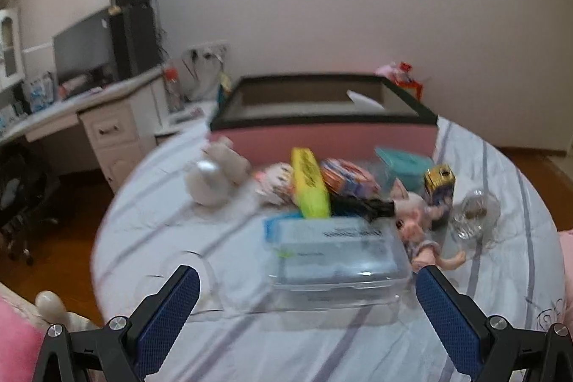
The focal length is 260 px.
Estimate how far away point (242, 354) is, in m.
0.128
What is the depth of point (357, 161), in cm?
30.5
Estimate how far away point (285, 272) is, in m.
0.156
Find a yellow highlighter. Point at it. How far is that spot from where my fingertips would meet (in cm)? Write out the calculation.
Where the fingertips would meet: pixel (304, 259), depth ≈ 13.1 cm
Yellow highlighter: pixel (308, 181), depth ≈ 22.0 cm
Ahead = object depth − fingertip depth = 22.0 − 13.1 = 8.9 cm
Right of the fingertips ≈ 0.3 cm
Down from the fingertips ≈ -4.3 cm
Distance = √(ahead² + right² + down²) = √(8.9² + 0.3² + (-4.3)²) = 9.9 cm
